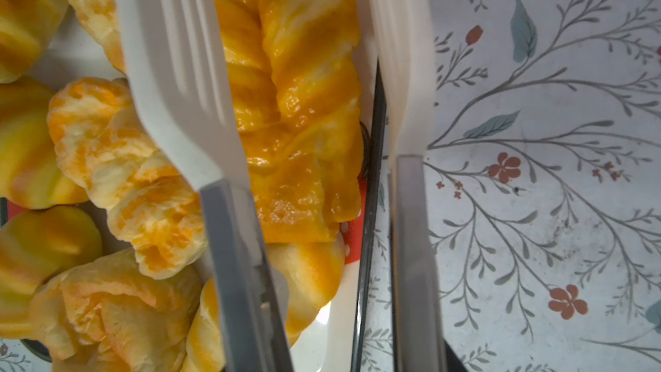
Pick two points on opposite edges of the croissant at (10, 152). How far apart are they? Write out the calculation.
Physical size ≈ 6.4 cm
Edges: (8, 84), (13, 201)
Size in pixels = √((13 - 8)² + (201 - 84)²) = 117 px
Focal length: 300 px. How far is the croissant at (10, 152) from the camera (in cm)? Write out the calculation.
Depth = focal length · physical size / size in pixels = 300 · 6.4 / 117 = 16.4 cm
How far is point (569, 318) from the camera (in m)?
0.164
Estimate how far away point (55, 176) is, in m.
0.181
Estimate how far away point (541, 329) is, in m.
0.168
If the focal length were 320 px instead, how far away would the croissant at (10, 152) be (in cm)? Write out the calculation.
Depth = focal length · physical size / size in pixels = 320 · 6.4 / 117 = 17.5 cm
